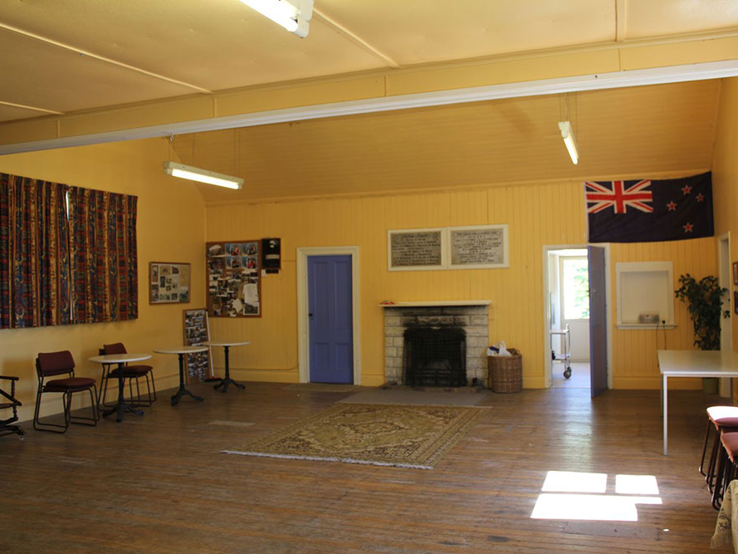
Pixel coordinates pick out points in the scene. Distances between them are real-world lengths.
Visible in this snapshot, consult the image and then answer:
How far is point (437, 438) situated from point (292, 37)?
408 cm

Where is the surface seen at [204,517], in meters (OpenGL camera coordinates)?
(-1.10, -1.61, -4.35)

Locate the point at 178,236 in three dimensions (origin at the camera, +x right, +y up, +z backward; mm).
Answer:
(-2986, 636, -10147)

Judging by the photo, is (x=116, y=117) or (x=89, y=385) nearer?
(x=116, y=117)

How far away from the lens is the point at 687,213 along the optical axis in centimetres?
857

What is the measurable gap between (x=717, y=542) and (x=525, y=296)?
239 inches

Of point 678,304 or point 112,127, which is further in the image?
point 678,304

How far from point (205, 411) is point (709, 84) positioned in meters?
7.16

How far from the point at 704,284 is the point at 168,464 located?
22.6ft

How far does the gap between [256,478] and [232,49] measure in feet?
10.7

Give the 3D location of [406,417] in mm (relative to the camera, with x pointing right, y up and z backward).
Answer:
(431, -1614, -7420)

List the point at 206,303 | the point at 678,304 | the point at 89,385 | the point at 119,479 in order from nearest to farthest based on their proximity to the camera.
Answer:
the point at 119,479 → the point at 89,385 → the point at 678,304 → the point at 206,303

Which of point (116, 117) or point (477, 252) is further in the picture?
point (477, 252)

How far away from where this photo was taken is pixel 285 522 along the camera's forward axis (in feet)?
13.9

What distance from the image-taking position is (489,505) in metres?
4.43

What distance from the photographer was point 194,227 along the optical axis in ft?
34.7

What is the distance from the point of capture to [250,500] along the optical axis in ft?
15.3

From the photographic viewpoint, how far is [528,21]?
11.7 ft

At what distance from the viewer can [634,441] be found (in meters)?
5.99

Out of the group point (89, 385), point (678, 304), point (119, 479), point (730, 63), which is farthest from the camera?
point (678, 304)

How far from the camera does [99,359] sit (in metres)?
7.59

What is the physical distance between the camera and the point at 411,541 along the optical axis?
3858mm

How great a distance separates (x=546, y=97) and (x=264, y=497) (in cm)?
577
